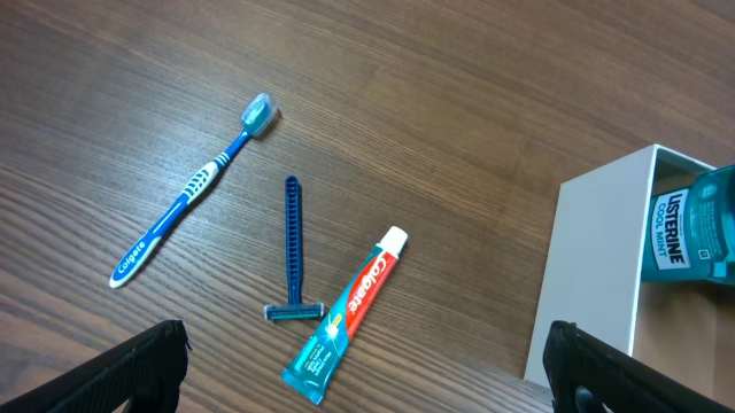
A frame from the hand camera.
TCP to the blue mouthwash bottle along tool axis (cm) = 14.4
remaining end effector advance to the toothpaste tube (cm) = 14.6
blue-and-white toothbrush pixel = [188, 188]
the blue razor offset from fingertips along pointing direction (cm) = 17.8
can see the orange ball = no
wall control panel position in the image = no wall control panel in this image
